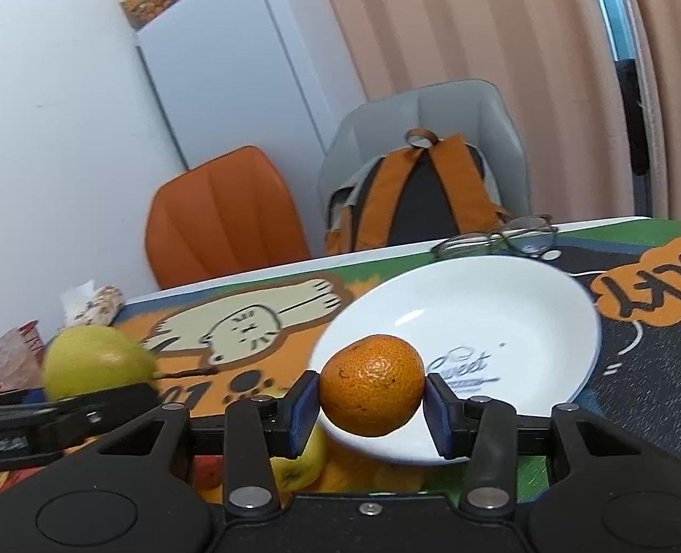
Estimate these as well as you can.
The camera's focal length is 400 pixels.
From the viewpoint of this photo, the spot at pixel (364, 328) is 12.9 inches away.
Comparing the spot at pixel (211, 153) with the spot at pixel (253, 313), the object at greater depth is the spot at pixel (211, 153).
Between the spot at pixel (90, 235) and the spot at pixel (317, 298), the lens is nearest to the spot at pixel (317, 298).
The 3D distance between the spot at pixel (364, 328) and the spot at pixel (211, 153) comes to 41.7 inches.
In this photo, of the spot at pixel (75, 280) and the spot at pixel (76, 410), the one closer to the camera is the spot at pixel (76, 410).
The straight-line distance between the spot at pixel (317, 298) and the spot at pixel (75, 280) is 30.7 inches.
